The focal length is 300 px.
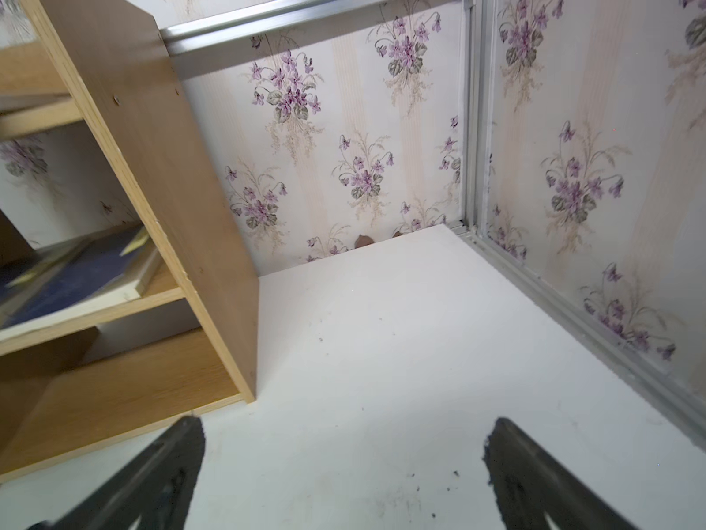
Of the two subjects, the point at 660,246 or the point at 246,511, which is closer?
the point at 246,511

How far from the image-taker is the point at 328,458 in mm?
302

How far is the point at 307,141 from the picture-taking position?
0.530 meters

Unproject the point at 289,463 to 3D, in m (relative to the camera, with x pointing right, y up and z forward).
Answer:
(-0.067, -0.191, 0.304)

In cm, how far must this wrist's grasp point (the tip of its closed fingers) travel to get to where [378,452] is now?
24.1

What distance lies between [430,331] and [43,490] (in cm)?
49.6

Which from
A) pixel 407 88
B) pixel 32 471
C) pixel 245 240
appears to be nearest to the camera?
pixel 32 471

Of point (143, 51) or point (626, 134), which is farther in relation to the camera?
point (626, 134)

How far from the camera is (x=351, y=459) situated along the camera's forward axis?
29.9cm

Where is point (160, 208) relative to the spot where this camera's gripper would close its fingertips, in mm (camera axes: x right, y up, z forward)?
(-161, 96, 150)

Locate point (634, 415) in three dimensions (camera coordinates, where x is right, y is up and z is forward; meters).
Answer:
(0.264, -0.132, 0.294)

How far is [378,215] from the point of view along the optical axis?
62.4 centimetres

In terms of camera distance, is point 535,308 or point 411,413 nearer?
point 411,413

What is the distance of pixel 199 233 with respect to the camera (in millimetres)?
321

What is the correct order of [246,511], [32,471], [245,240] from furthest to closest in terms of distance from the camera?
[245,240], [32,471], [246,511]

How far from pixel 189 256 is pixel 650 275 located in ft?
1.681

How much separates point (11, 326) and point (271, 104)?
42.3 cm

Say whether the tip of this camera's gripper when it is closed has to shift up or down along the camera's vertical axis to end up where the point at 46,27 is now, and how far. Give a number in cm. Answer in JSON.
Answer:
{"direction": "up", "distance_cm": 18.5}

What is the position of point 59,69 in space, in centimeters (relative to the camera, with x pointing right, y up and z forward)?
(-18.8, 11.6, 17.8)

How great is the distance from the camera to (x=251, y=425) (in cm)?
34.4

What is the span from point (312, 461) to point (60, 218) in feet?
1.944

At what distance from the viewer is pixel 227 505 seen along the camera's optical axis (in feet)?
0.929

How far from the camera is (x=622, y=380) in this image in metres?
0.324

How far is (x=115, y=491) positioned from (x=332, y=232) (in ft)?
1.855

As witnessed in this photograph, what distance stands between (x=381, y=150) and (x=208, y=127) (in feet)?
1.010

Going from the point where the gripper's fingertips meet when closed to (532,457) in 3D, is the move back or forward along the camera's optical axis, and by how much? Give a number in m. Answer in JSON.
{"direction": "back", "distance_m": 0.019}

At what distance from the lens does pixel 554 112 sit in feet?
1.416
